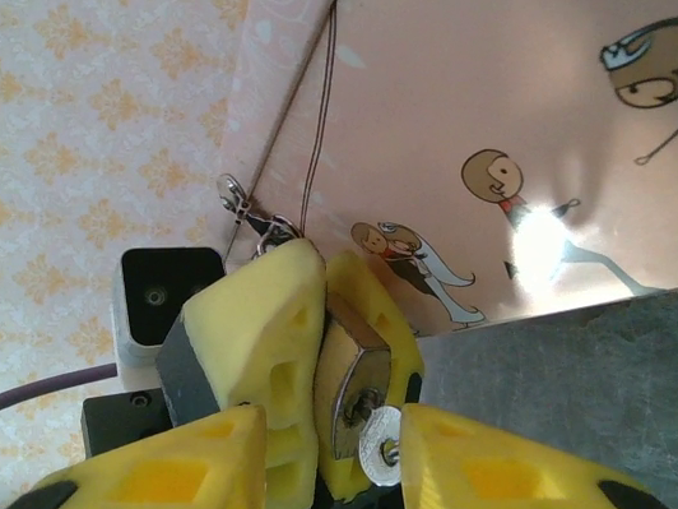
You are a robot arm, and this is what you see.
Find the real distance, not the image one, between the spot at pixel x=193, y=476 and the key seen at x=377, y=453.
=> 52 mm
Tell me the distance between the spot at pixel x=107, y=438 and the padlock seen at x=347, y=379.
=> 83 mm
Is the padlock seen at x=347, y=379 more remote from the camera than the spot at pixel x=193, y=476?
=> yes
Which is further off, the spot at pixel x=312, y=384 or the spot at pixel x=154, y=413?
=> the spot at pixel x=154, y=413
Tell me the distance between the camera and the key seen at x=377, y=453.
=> 112 mm
